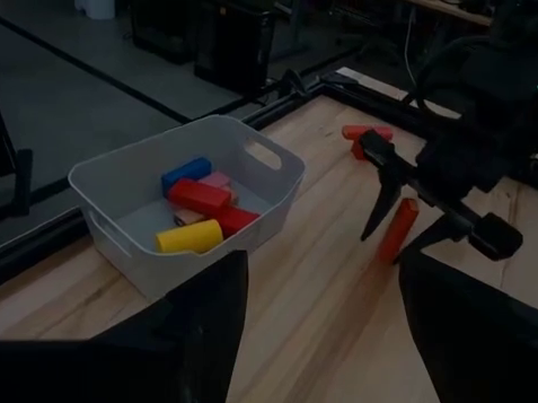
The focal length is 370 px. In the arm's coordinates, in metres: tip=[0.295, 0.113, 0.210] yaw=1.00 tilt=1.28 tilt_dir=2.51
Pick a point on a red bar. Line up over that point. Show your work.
Red bar: pixel (398, 230)
Going straight down, the gripper lands: below the image
Gap right in the image ~ 0.135 m
Gap up in the image ~ 0.222 m
Image right, in the arm's axes = (cos(yaw), sin(yaw)) = (cos(1.00), sin(1.00)) = (0.540, 0.841)
Image up, in the arm's axes = (-sin(yaw), cos(yaw)) = (-0.841, 0.540)
Move = gap right * image right + gap up * image up = 0.135 * (0.540, 0.841) + 0.222 * (-0.841, 0.540) = (-0.114, 0.233) m
New position = tip + move = (0.295, 0.113) + (-0.114, 0.233) = (0.181, 0.346) m
Distance to move = sqrt((-0.114)**2 + 0.233**2) = 0.259 m
Lined up to begin with (within 0.02 m)? 0.259 >= 0.02, so no
